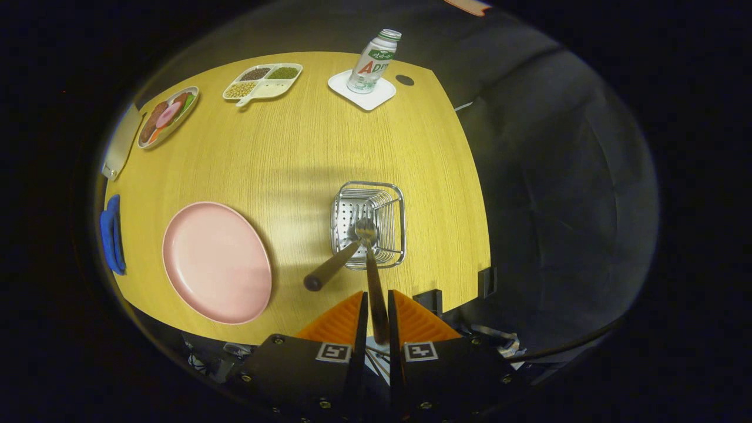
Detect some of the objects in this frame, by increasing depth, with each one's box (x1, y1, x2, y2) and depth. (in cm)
1. metal wire basket: [331, 181, 406, 270]; 28.6 cm
2. white square plate: [328, 69, 396, 110]; 36.5 cm

